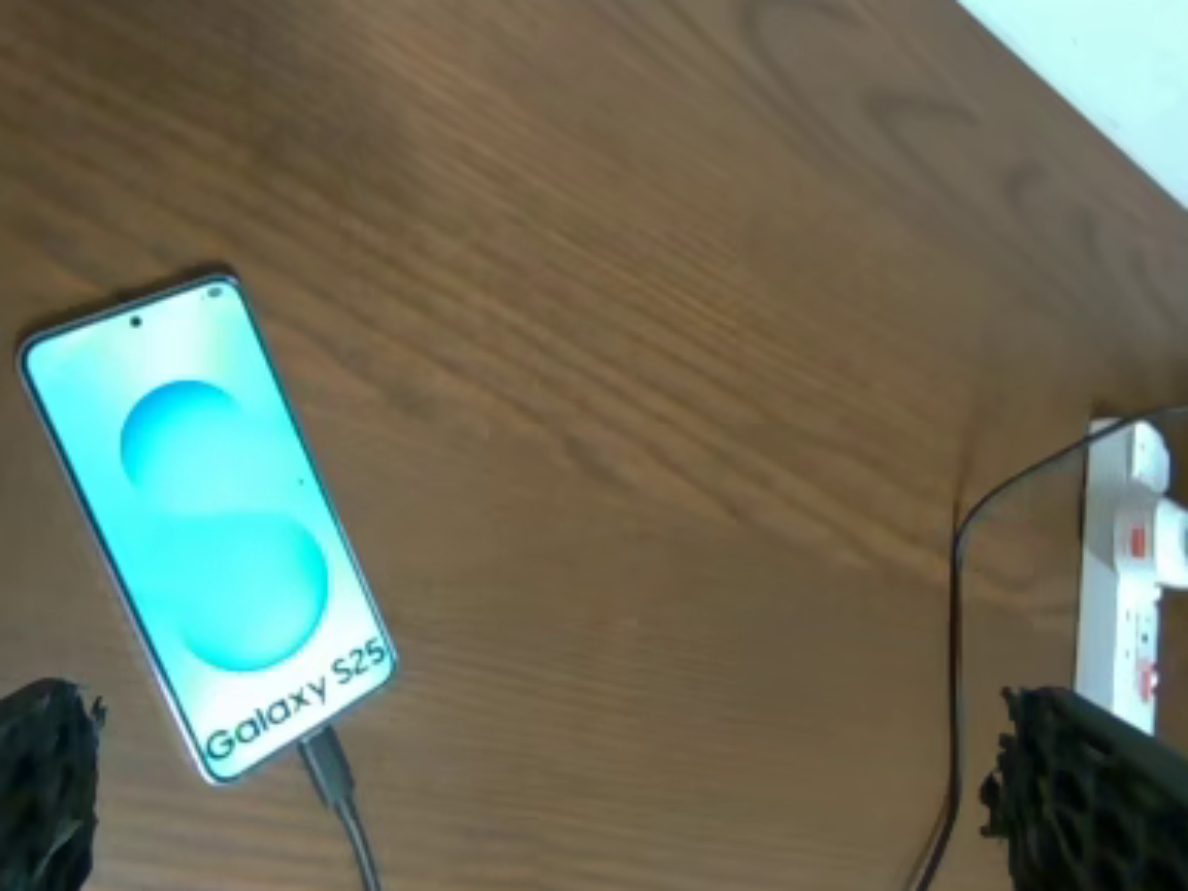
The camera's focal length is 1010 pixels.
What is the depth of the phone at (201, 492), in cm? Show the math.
True span: about 14.3 cm
Edges: (122, 307), (305, 734)
Apparent span = sqrt((305 - 122)^2 + (734 - 307)^2) = 465 px
Depth = focal length * true span / apparent span = 1010 * 14.3 / 465 = 31.1 cm
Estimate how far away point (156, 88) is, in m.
0.317
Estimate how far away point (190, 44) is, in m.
0.324
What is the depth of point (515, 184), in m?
0.397
